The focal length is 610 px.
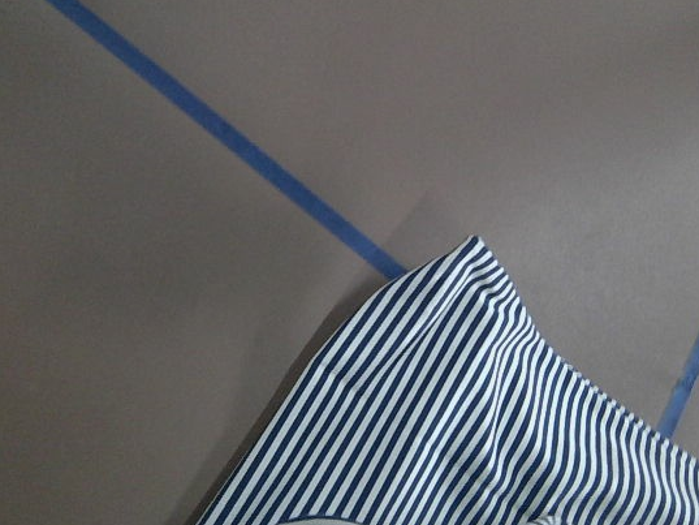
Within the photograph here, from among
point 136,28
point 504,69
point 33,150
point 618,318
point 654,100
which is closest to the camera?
point 33,150

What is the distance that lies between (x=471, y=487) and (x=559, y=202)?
0.519ft

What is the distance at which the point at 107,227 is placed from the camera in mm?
269

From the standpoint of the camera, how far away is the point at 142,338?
0.262 meters

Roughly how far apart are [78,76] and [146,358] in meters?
0.135

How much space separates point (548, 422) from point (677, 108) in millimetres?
218

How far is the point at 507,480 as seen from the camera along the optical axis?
280 millimetres

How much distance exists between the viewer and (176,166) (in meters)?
0.284

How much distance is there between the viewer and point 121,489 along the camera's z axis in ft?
0.809

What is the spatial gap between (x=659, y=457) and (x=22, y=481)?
0.292 m

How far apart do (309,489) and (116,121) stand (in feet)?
0.615

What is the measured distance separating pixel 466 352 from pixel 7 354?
0.649ft

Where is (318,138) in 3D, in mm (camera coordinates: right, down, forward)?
(-16, -62, 305)

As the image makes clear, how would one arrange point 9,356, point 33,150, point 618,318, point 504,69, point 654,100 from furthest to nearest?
point 654,100 > point 504,69 > point 618,318 > point 33,150 > point 9,356

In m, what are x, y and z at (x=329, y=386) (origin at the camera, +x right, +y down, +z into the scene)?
(-0.009, 0.056, 0.273)

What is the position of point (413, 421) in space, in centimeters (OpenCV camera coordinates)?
(2.9, 7.2, 27.5)

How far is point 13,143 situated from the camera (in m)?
0.267

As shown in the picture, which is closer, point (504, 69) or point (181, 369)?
point (181, 369)

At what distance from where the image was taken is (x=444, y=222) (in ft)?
1.024

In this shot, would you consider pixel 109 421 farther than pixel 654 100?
No

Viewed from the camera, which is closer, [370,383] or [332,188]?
[370,383]

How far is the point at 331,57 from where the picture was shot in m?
0.317

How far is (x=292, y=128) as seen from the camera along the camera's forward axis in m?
0.303
